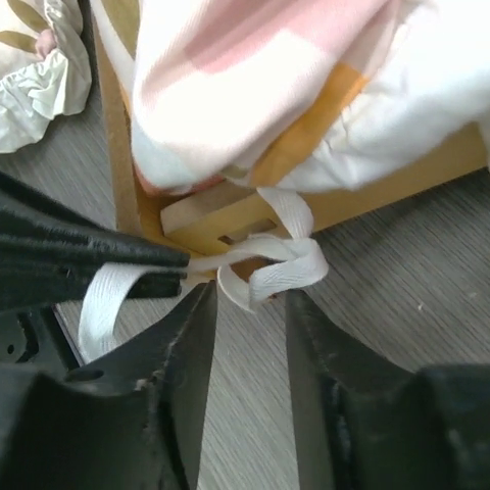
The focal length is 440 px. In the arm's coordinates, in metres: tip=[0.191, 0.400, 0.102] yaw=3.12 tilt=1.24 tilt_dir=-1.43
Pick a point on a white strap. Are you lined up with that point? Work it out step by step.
White strap: at (298, 270)
Spot straight below the gripper: (320, 328)
Offset right in the picture ~ 0.020 m (as if seen from straight overhead; perspective puts the point's pixel left of the landing spot)
Offset up in the picture ~ 0.006 m
Picture right, in the arm's axes = (cos(yaw), sin(yaw)) = (cos(3.12), sin(3.12)) = (-1.000, 0.022)
Picture up, in the arm's axes = (-sin(yaw), cos(yaw)) = (-0.022, -1.000)
Move = offset right * picture right + offset up * picture up = 0.020 * (-1.000, 0.022) + 0.006 * (-0.022, -1.000) = (-0.020, -0.006) m
New position = tip + move = (0.191, 0.400) + (-0.020, -0.006) = (0.171, 0.394) m
Length of the move = sqrt((-0.020)**2 + (-0.006)**2) = 0.021 m
Lined up (within 0.02 m)? 0.021 >= 0.02, so no
